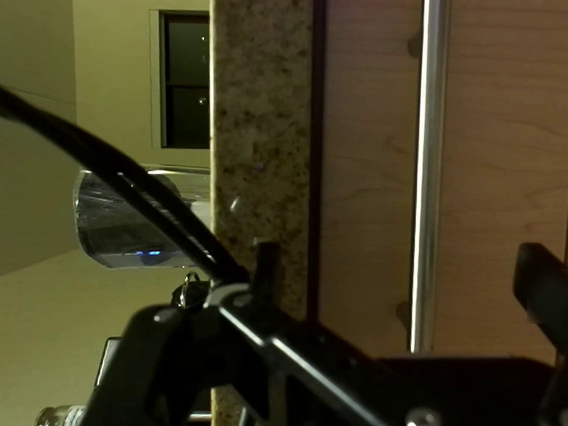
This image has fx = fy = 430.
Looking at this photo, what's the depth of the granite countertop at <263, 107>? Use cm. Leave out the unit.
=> 17.3
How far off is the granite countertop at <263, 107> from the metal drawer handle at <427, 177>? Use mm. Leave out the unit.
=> 72
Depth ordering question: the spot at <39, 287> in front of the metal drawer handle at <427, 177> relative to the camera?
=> No
